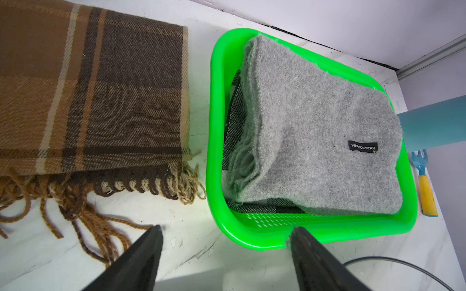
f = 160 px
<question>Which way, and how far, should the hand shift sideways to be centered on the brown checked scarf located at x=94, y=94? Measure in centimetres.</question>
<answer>Left 16.7cm</answer>
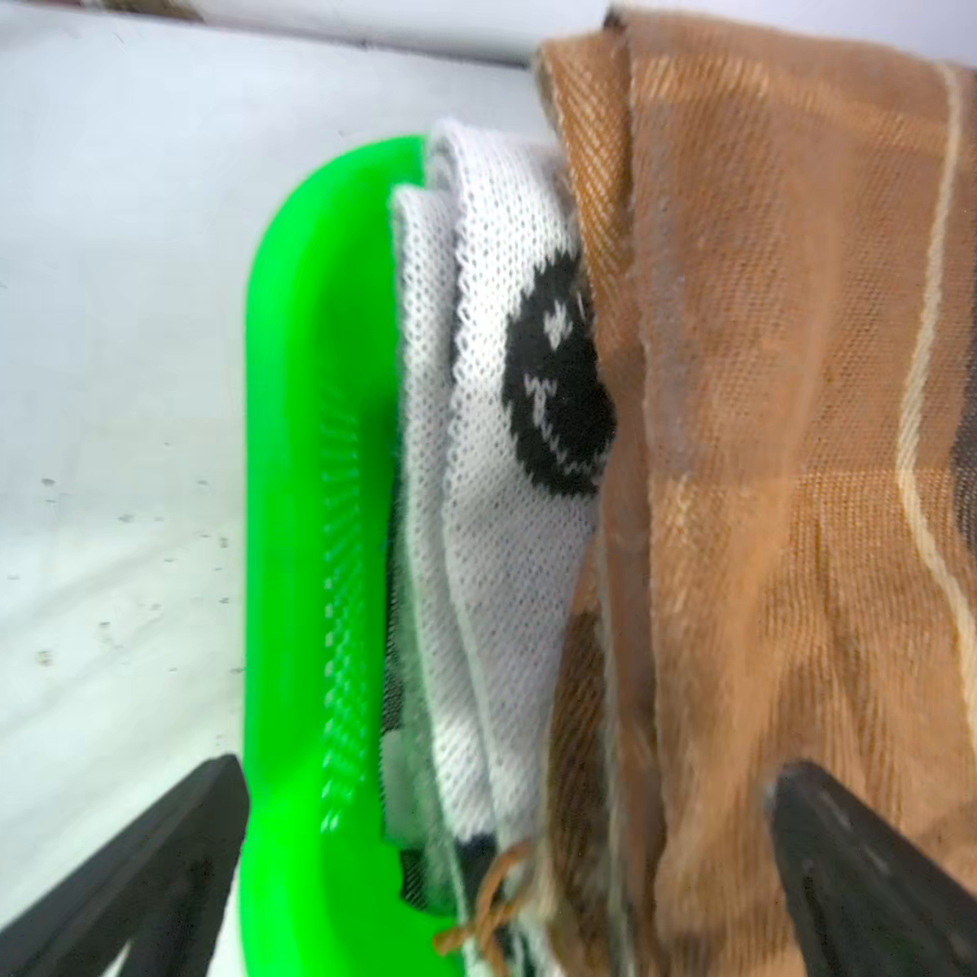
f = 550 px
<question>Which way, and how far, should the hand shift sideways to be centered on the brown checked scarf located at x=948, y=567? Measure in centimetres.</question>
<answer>Right 12.1cm</answer>
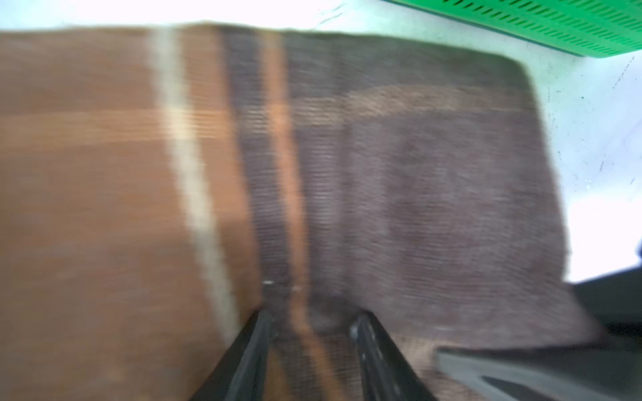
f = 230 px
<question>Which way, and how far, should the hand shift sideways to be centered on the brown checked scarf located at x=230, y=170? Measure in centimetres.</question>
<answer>Left 3.6cm</answer>
